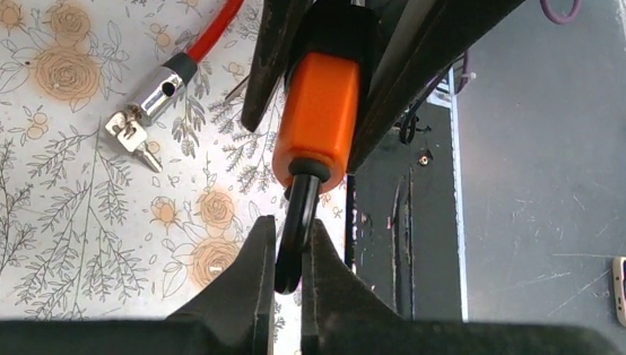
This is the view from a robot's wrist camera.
Would the point at (624, 305) be farther from the viewpoint than the point at (408, 170)?
=> Yes.
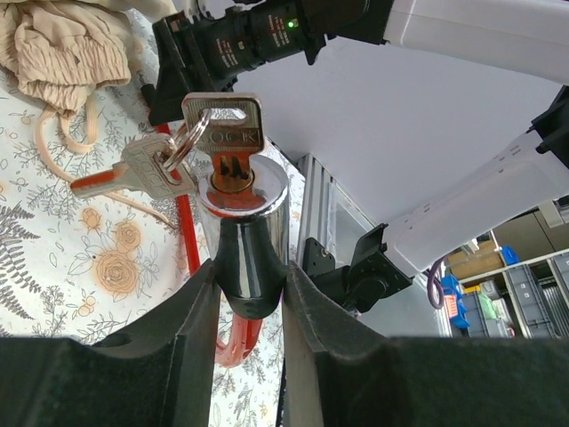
Would the point at (86, 341) be farther from the viewpoint than the point at (464, 310)?
=> No.
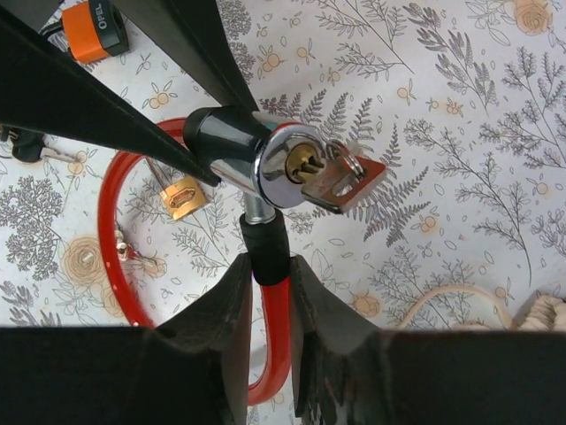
Would the point at (35, 222) be farther from the viewpoint than the point at (328, 403)?
=> Yes.
